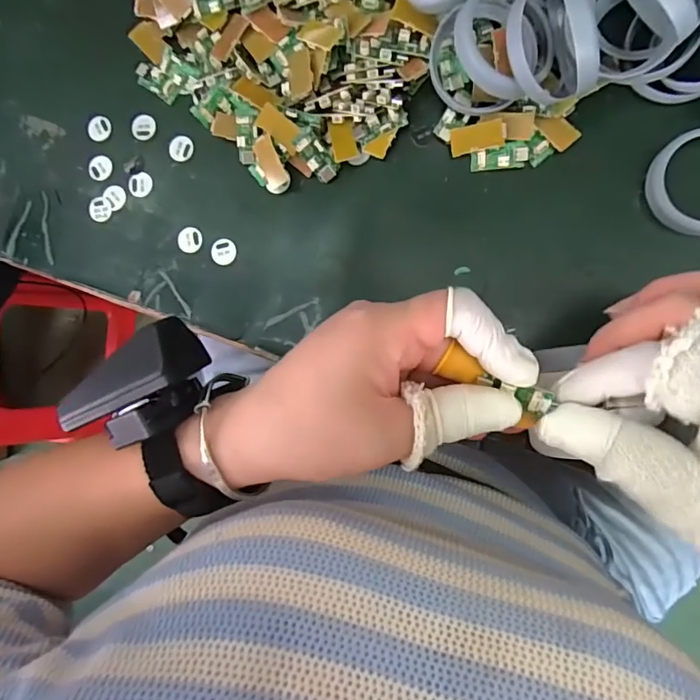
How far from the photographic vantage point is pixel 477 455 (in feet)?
1.250

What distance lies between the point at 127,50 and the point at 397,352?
311 mm

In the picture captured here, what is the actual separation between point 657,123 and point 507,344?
19.0 cm

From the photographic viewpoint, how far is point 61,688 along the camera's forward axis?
16.0 centimetres

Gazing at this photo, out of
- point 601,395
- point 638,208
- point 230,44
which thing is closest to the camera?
point 601,395

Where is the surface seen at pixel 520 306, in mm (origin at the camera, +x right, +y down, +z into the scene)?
(103, -26, 300)

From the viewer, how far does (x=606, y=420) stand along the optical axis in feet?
0.646

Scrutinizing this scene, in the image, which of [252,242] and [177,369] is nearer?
[177,369]

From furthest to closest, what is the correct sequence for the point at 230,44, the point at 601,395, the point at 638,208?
1. the point at 230,44
2. the point at 638,208
3. the point at 601,395

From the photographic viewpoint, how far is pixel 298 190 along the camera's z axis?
322mm

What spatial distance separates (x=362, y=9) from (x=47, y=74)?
0.758 ft

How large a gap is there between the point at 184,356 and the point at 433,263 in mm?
161

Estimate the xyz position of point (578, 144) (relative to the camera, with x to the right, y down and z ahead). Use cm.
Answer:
(13.5, -12.2, 29.4)

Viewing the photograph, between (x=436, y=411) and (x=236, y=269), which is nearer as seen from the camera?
(x=436, y=411)

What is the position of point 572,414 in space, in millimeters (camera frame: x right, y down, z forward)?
(91, 26, 203)

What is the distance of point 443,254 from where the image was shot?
305 mm

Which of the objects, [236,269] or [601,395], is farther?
[236,269]

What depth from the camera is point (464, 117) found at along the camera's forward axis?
0.297 metres

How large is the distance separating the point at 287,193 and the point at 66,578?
25.1cm

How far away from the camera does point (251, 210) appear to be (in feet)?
1.075

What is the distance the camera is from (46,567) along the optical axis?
24.5 centimetres

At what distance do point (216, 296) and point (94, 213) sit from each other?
0.361ft

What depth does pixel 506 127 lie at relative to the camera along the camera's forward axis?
11.55 inches
